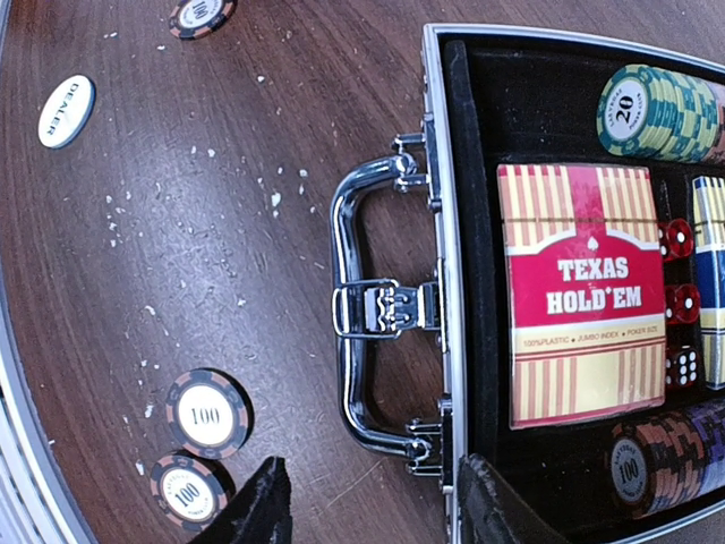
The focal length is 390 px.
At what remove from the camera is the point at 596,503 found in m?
0.114

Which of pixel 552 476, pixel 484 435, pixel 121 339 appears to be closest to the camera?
pixel 484 435

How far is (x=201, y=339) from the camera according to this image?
150 millimetres

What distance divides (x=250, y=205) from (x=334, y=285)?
51 mm

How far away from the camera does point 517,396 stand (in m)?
0.115

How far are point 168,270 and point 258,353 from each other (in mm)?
55

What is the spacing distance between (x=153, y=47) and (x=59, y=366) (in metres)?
0.182

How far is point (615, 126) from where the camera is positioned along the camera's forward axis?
5.02 inches

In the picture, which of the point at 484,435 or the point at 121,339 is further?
the point at 121,339

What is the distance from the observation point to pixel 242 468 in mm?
144

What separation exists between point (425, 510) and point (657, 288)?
127mm

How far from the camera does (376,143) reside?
153 millimetres

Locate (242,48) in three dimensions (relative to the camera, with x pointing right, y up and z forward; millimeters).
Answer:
(-62, 110, 162)

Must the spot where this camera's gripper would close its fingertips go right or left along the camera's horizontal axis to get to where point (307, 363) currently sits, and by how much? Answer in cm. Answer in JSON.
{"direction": "left", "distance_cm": 2.5}

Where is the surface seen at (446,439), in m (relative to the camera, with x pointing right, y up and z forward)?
(0.024, -0.052, 0.109)

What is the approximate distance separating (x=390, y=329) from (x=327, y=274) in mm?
39

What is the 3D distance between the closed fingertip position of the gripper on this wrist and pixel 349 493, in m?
0.062

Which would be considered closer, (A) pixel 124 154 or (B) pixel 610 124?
(B) pixel 610 124

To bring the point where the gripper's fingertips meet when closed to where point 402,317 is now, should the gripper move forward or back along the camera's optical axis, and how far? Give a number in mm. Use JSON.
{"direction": "forward", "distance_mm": 28}

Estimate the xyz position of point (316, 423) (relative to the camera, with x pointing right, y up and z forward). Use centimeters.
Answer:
(-2.0, -6.1, 14.4)

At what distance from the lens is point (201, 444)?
5.59 inches

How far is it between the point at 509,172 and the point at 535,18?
0.106 metres

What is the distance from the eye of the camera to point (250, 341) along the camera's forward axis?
148 mm

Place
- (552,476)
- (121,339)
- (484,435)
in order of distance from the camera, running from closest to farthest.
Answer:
(484,435) → (552,476) → (121,339)

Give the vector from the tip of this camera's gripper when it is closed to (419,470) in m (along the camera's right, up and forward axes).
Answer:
(0.015, -0.011, 0.021)

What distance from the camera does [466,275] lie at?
0.375ft
